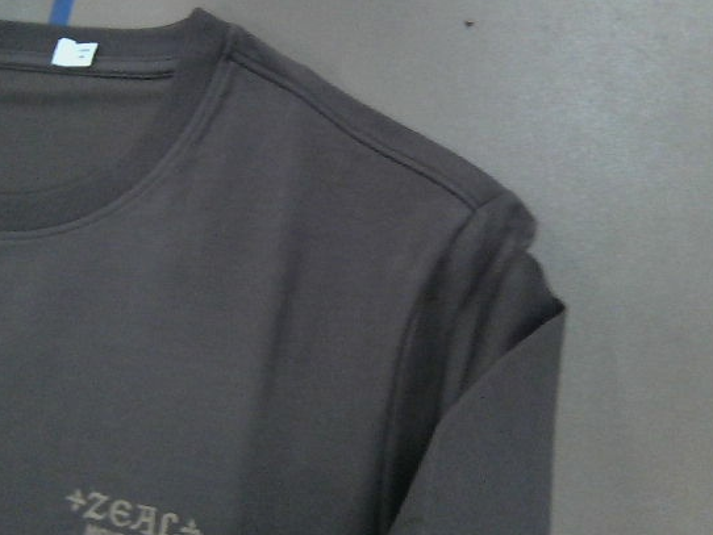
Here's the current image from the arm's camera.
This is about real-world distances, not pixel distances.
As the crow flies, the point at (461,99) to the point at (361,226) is 66 mm.
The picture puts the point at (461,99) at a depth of 245 mm.
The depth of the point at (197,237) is 240 mm.
